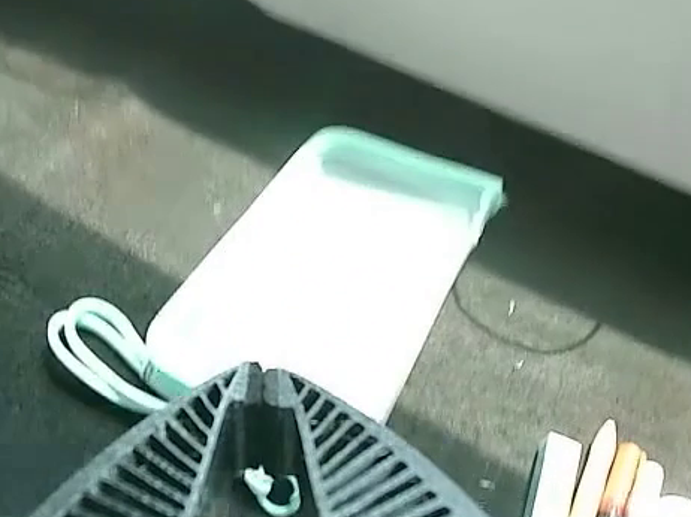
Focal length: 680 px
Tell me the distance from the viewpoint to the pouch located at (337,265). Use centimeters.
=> It's about 40.8 cm away.
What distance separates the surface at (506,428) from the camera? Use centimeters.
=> The depth is 35.6 cm.
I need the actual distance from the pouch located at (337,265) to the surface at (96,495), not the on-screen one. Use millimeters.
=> About 321 mm, straight-line.
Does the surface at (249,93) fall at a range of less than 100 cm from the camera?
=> Yep
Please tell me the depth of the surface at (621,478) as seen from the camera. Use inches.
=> Around 13.4 in.
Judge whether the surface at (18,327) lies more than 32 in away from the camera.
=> Nope
